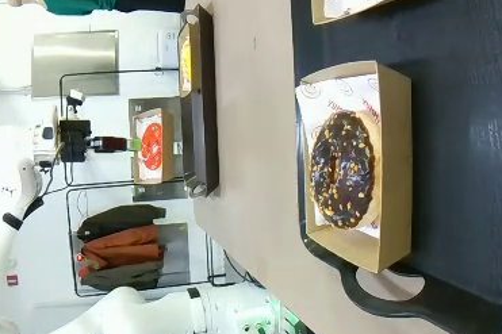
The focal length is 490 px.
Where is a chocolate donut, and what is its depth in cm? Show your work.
Pixel: (341, 158)
Endpoints: (343, 112), (343, 227)
Size in the image = 227 - 112 = 115 px
Physical size ≈ 9.0 cm
Distance = focal length × physical size / size in the image = 490 × 9.0 / 115 = 38.3 cm
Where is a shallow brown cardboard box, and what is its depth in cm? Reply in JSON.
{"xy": [371, 253], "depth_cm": 34.8}
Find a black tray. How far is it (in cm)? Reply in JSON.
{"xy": [452, 37], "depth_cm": 26.9}
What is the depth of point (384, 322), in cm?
39.9
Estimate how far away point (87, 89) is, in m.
4.322
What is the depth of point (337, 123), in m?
0.372
